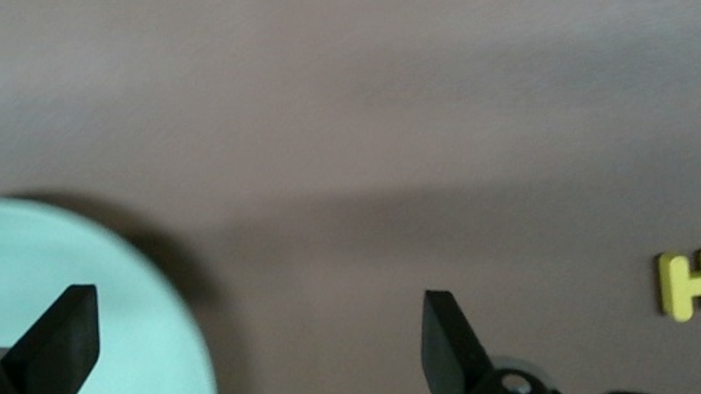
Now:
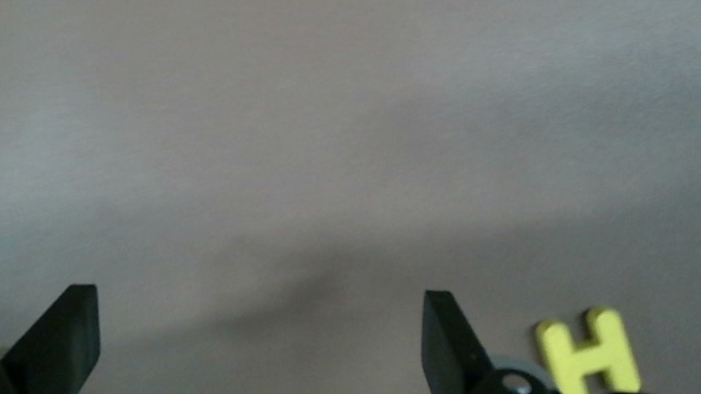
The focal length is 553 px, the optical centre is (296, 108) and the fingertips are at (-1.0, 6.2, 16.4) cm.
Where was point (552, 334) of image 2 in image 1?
[675, 264]
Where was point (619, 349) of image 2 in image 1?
out of view
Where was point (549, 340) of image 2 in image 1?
[670, 267]
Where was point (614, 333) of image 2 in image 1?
out of view
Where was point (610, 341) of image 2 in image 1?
out of view
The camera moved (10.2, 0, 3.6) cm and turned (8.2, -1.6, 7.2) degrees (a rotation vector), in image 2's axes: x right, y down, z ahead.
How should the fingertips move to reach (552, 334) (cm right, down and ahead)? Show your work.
Same point in image 1: (675, 264)
Lens distortion: small
Without the rotation = (675, 264) rotated by (-8.2, 1.6, -7.2) degrees = (740, 303)
Disparity in x = 740 - 552 = 188 px
Pixels from centre = 740 - 296 = 444 px
Depth = (focal length × move right - pixels from centre × move ahead) / disparity = (553 × 10.2 - 444 × 3.6) / 188 = (5640.6 - 1598.4) / 188 = 4042.2 / 188 = 21.5 cm
Right of the camera ≈ 10.1 cm
Down from the camera ≈ 8.9 cm
Offset = (right, down, depth) - fingertips = (10.1, 8.9, 21.5) - (-1.0, 6.2, 16.4) = (11.1, 2.7, 5.1) cm
Between the fingers? no
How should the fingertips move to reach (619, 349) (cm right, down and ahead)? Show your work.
Same point in image 1: out of view, so can't triangulate
Depth ≈ 20.8 cm
Right of the camera ≈ 12.3 cm
Down from the camera ≈ 9.2 cm
Offset = (right, down, depth) - fingertips = (12.3, 9.2, 20.8) - (-1.0, 6.2, 16.4) = (13.3, 3.0, 4.4) cm
Between the fingers? no
